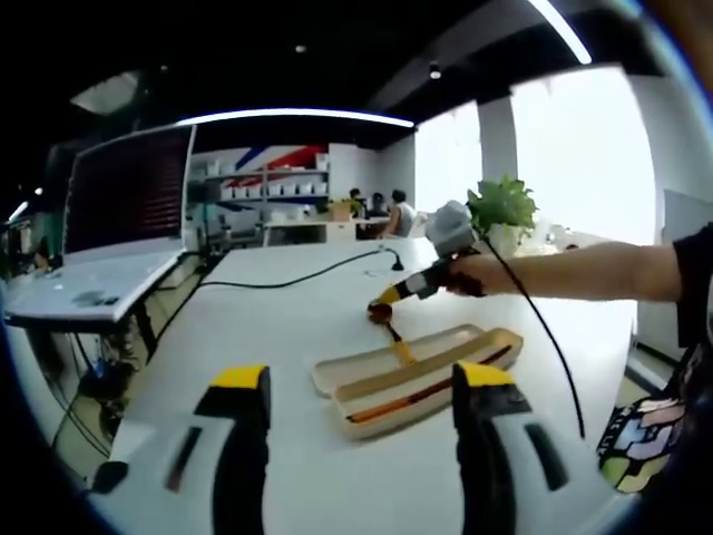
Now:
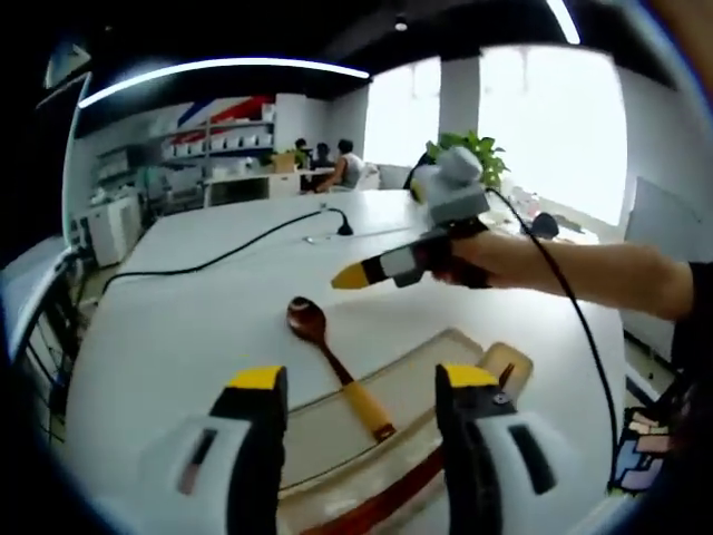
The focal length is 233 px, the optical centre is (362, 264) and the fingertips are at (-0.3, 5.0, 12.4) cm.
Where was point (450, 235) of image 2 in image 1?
[449, 261]
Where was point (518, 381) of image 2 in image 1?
[511, 357]
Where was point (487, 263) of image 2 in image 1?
[480, 276]
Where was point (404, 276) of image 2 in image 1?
[423, 291]
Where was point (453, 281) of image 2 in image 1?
[461, 292]
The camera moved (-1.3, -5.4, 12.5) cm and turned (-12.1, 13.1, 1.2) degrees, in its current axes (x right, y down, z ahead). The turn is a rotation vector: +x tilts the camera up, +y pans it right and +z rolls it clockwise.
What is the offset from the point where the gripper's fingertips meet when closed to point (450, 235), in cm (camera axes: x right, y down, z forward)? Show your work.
Match in image 1: (449, 261)
Lens distortion: too large to triangulate
Estimated depth ≈ 20.0 cm
Right of the camera ≈ 8.0 cm
Down from the camera ≈ -2.6 cm
From the fingertips = (right, down, depth) − fingertips = (8.0, -2.6, 20.0) − (-0.3, 5.0, 12.4) = (8.3, -7.6, 7.6) cm
Is that point where the fingertips would close? no
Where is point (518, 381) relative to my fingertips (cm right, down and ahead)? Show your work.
Match in image 1: (511, 357)
Lens distortion: too large to triangulate
Estimated depth ≈ 15.8 cm
Right of the camera ≈ 14.3 cm
Down from the camera ≈ 10.7 cm
From the fingertips = (right, down, depth) − fingertips = (14.3, 10.7, 15.8) − (-0.3, 5.0, 12.4) = (14.6, 5.7, 3.4) cm
Is that point where the fingertips would close? no
